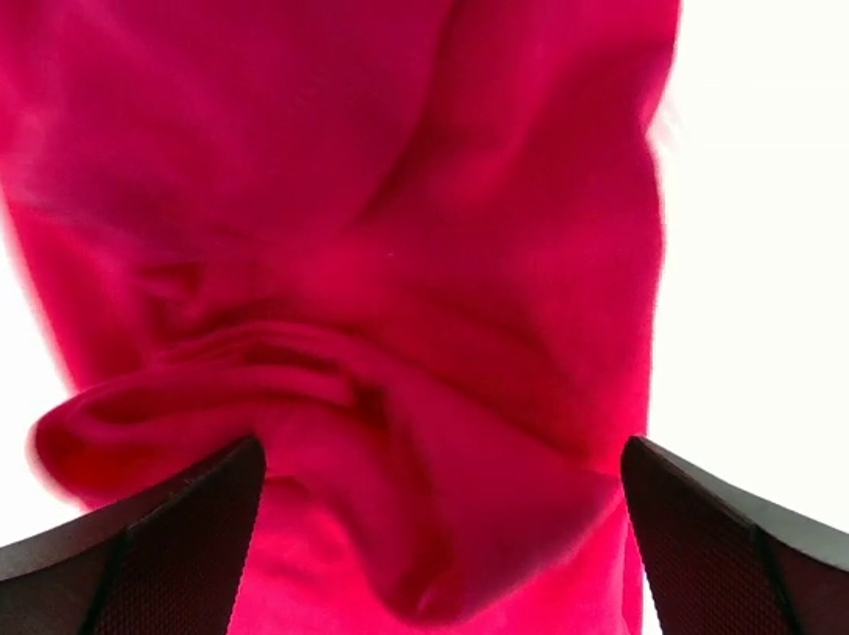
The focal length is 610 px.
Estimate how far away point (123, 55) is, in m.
0.108
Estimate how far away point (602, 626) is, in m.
0.189
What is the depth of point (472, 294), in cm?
14.5
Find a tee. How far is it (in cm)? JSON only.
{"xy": [376, 312], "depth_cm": 14.9}
